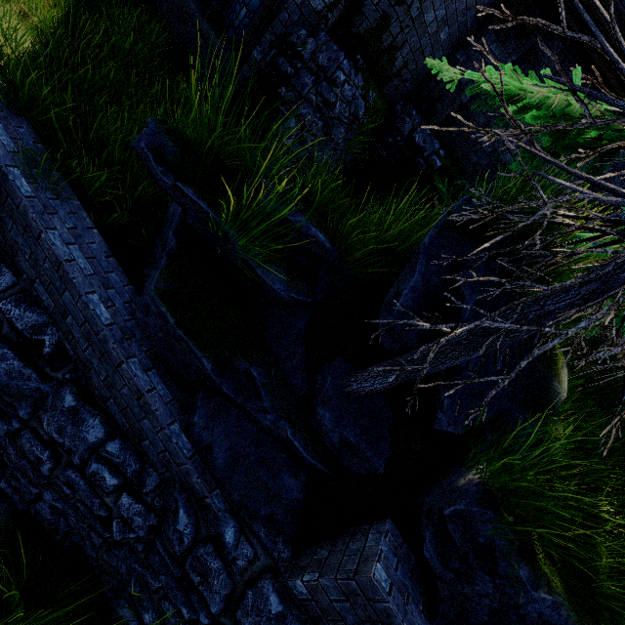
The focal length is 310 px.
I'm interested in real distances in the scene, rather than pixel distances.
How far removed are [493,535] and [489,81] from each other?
2.70 meters

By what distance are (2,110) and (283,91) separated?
4.07 meters

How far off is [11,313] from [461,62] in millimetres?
9412

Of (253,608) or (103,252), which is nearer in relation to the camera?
(253,608)

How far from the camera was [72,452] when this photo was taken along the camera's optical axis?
321 cm

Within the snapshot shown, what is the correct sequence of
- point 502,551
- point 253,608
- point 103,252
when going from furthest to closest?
point 103,252 → point 253,608 → point 502,551

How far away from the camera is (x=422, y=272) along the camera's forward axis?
10.3ft

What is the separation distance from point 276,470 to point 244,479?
0.31 metres

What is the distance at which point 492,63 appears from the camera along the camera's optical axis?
681 centimetres

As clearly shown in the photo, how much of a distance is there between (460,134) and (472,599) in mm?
8643

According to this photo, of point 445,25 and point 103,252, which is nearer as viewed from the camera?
point 103,252

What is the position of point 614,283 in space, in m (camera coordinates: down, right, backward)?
(-0.18, 1.86, -1.92)

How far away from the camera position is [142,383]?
2988 mm

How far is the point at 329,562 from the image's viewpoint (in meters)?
2.60

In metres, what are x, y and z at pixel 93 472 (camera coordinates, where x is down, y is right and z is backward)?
(1.62, -2.23, -3.18)

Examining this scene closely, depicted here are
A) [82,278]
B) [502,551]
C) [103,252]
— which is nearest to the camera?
[502,551]

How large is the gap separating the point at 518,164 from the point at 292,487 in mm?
3501

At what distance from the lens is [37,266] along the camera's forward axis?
3234 millimetres

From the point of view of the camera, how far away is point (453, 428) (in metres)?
2.69

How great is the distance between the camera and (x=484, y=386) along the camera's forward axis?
2807 millimetres

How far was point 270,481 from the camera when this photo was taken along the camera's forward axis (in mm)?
3025

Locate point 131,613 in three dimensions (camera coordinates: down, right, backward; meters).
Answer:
(3.16, -1.90, -3.28)

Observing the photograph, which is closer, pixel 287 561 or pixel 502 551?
pixel 502 551
